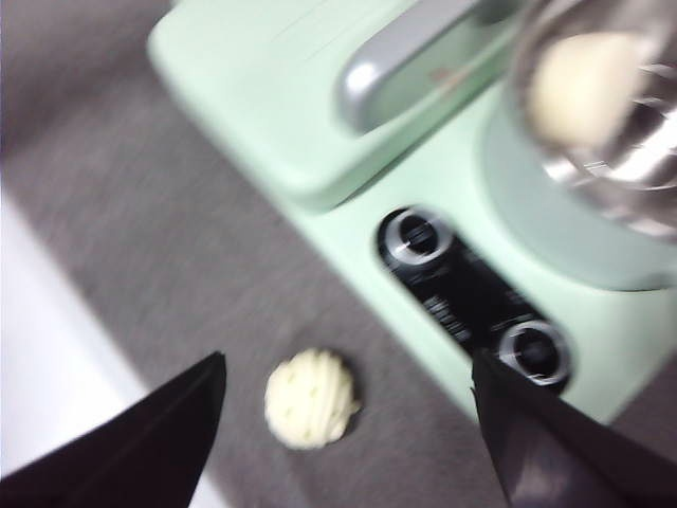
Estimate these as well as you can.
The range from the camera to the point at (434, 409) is 0.305m.
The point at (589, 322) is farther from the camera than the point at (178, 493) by 0.166m.
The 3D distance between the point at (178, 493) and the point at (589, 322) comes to 0.235m.
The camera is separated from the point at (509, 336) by 0.244m.
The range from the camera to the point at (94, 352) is 0.324m.
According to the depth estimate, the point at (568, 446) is 0.077m from the camera.
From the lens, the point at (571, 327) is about 0.262m away.
